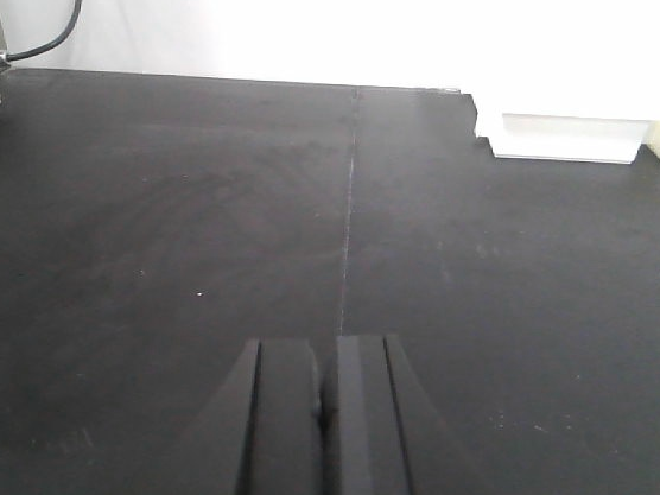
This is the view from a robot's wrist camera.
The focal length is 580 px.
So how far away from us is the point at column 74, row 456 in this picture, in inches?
10.9 in
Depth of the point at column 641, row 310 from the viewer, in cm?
38.4 cm
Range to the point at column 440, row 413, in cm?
30.7 cm
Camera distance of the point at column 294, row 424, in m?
0.087 m
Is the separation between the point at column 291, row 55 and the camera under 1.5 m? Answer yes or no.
Yes
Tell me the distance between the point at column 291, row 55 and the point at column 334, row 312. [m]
0.471 m
